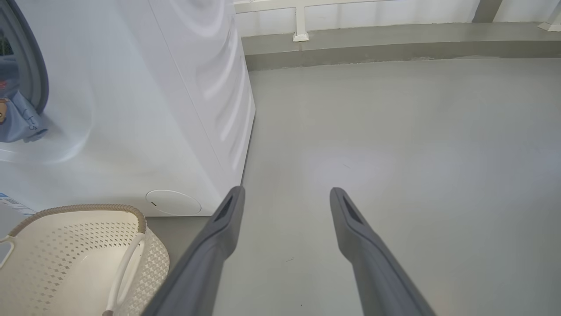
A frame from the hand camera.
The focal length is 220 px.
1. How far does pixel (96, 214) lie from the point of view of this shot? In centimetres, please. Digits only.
38.3
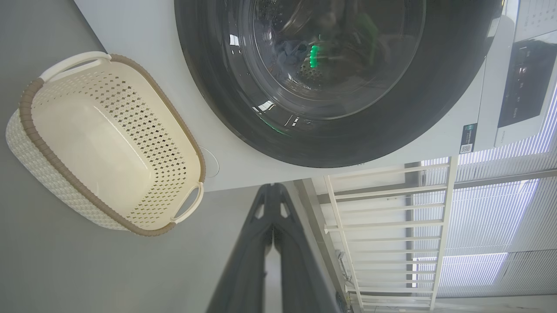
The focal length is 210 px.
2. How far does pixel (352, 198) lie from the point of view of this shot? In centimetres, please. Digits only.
167.3
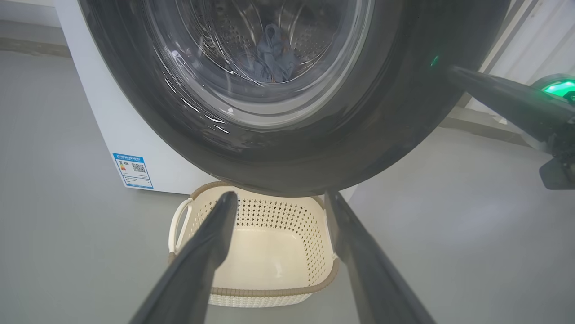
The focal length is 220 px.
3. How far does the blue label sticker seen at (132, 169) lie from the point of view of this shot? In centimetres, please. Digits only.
48.3
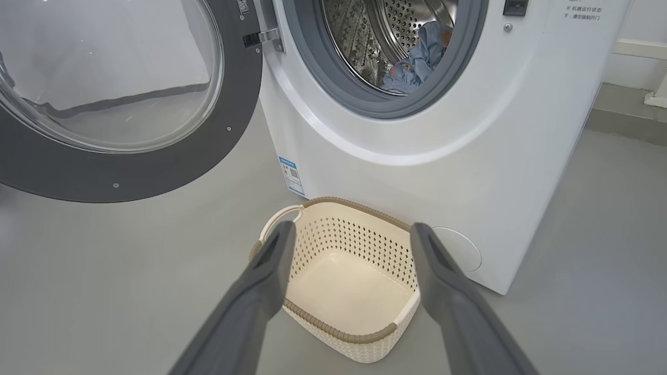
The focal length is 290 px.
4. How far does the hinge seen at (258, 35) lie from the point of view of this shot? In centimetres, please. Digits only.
48.7
